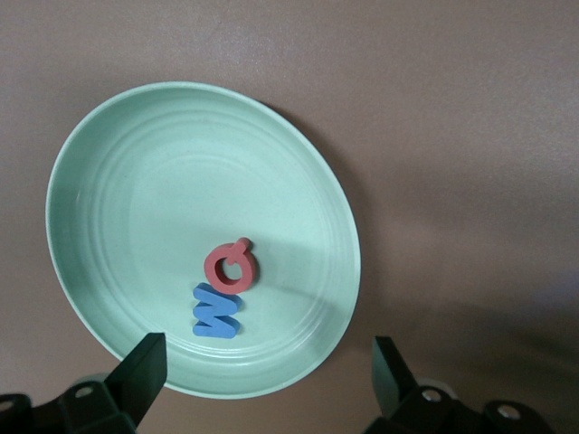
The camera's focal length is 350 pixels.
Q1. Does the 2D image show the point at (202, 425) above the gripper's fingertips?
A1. No.

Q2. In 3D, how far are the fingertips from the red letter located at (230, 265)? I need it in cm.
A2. Around 7.1cm.

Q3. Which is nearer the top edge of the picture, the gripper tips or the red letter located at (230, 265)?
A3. The red letter located at (230, 265).

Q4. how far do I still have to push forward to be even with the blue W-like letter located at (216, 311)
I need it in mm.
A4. Around 68mm.

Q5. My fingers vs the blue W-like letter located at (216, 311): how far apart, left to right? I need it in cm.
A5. 4.0cm left.

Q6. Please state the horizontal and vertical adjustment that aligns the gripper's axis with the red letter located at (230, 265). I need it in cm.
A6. 2.9cm left, 2.9cm up.

